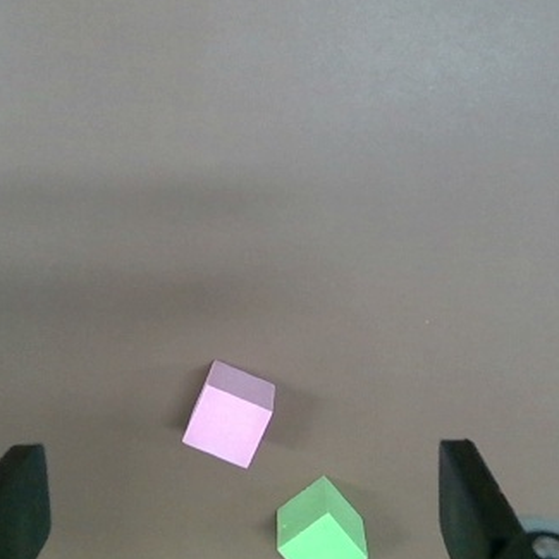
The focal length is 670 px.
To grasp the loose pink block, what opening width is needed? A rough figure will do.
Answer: 66 millimetres
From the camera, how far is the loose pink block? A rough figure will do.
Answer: 581 millimetres
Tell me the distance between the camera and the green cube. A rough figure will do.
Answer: 595 millimetres
